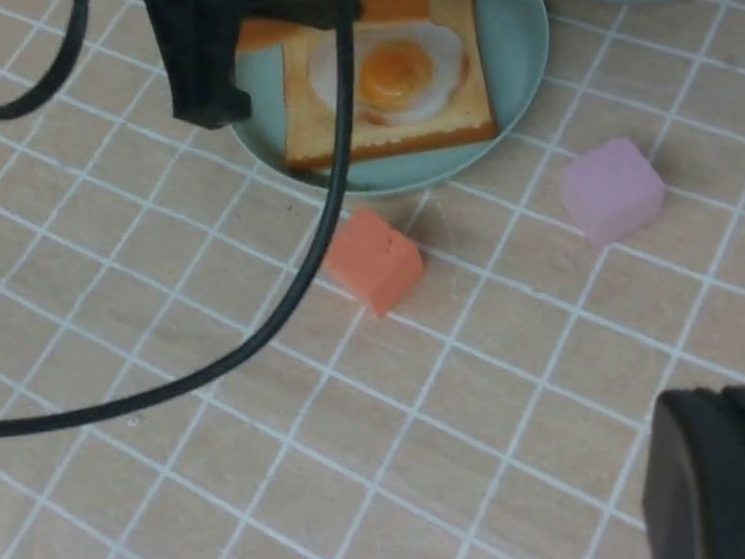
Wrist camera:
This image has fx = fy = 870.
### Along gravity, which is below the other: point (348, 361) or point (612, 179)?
point (348, 361)

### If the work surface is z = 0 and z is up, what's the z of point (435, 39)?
2.4 centimeters

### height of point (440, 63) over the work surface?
2.3 centimeters

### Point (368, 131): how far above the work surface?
1.8 centimeters

